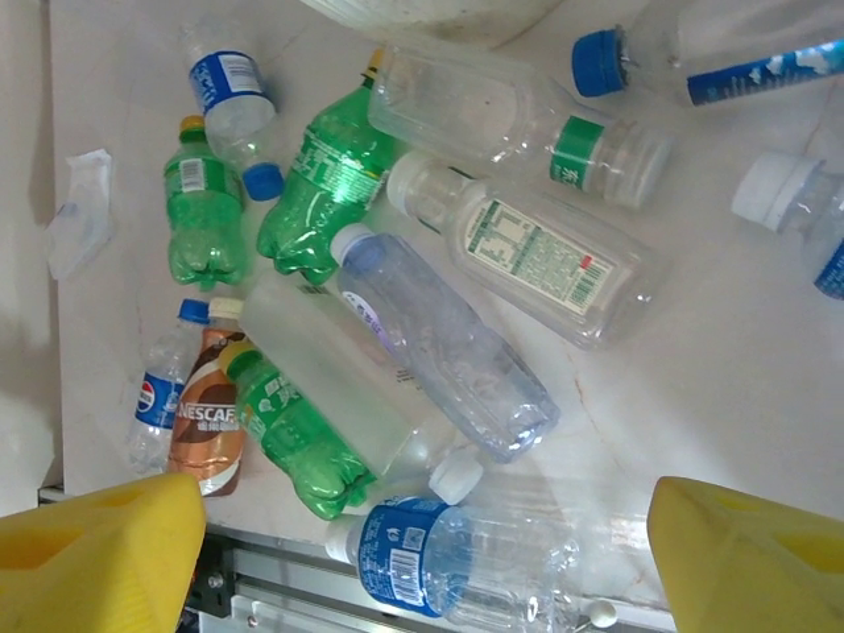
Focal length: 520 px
Toward the brown Nescafe bottle at (206, 449), the cap at (778, 177) must move in the image in this vertical direction: down.
The green bottle at (340, 164) sits, compared with the cap at (778, 177), to the left in the photo.
versus the green bottle at (340, 164), the cap at (778, 177) in camera depth: closer
The brown Nescafe bottle at (206, 449) is placed, relative to the cap at (778, 177), to the left in this shot.
